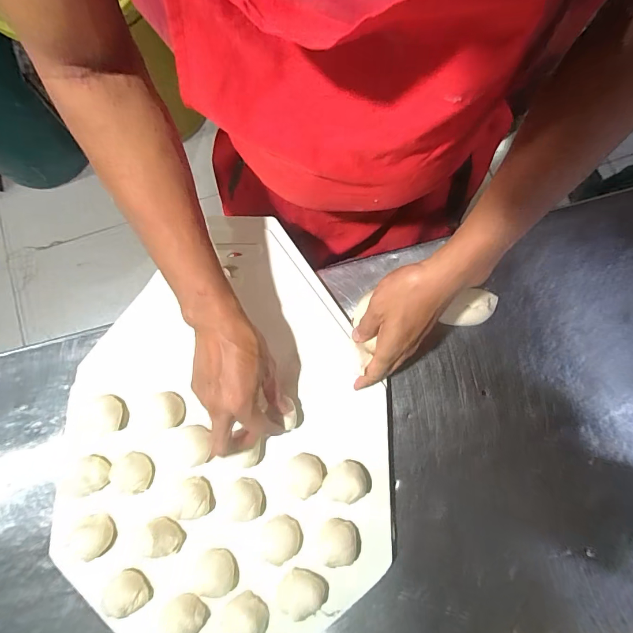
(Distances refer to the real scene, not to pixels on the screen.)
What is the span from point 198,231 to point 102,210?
1.32m

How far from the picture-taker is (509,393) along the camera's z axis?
1.656 feet

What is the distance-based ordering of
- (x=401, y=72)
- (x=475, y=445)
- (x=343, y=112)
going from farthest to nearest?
(x=475, y=445), (x=343, y=112), (x=401, y=72)

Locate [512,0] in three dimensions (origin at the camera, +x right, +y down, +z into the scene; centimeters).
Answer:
(10.6, -17.2, 20.0)

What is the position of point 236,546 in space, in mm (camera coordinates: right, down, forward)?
(-92, 266, 454)

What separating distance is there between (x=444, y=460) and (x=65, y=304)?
1385mm

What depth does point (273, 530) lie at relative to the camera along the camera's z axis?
17.69 inches

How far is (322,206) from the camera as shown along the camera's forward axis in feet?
1.39

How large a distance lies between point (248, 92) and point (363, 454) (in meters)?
0.40

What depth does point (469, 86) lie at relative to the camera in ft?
0.84

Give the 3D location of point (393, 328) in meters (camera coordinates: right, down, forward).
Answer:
(0.076, 0.011, 0.372)

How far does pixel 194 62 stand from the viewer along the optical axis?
0.25m

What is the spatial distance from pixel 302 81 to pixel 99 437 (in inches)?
18.27

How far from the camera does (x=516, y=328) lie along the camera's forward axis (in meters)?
0.52

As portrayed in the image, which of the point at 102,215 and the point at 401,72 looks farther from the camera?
the point at 102,215

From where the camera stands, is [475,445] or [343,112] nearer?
[343,112]

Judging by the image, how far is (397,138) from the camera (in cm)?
30.0

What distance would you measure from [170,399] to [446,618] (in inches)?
16.55

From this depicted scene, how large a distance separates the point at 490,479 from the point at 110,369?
1.648ft

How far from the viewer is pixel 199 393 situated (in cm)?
40.1

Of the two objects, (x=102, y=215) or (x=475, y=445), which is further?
(x=102, y=215)

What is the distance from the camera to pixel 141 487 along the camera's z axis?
0.47 meters

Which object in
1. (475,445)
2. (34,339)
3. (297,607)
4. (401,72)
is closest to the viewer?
(401,72)
